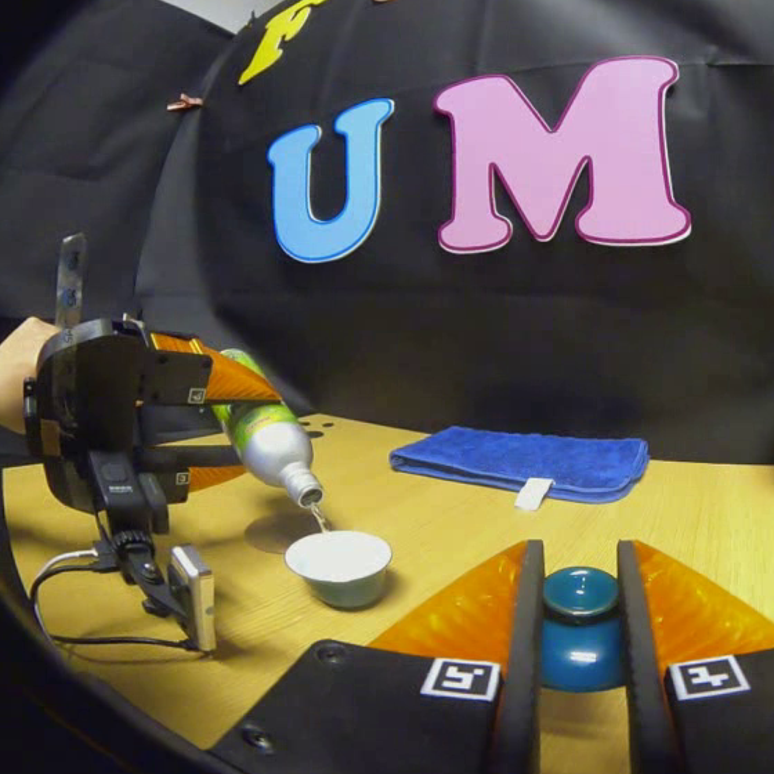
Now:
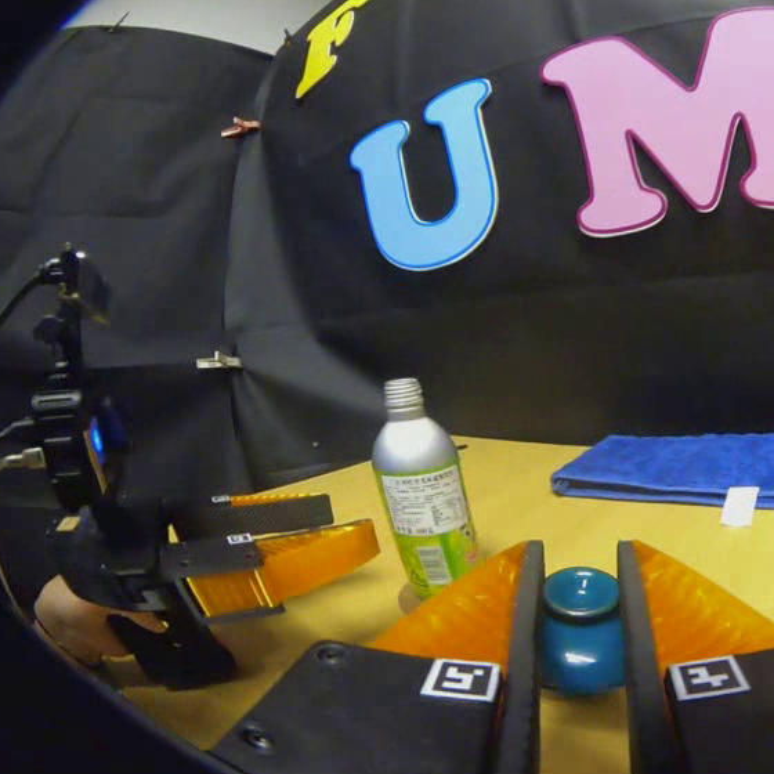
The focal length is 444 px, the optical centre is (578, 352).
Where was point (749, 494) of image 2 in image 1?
[544, 484]
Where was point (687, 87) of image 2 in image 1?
[550, 129]
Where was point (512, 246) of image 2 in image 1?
[384, 251]
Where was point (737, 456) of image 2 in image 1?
[548, 454]
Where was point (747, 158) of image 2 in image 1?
[585, 197]
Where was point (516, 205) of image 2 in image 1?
[393, 215]
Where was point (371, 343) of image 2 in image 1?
[258, 321]
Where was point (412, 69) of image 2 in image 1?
[337, 78]
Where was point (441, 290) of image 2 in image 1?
[322, 282]
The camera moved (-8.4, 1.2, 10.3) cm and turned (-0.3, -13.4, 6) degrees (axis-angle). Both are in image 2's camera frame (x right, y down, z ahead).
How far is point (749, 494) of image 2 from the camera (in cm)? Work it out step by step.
In image 1: (544, 484)
Lens distortion: too large to triangulate
Depth ≈ 43.8 cm
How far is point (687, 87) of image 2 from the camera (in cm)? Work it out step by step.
In image 1: (550, 129)
Lens distortion: too large to triangulate
Depth ≈ 46.2 cm
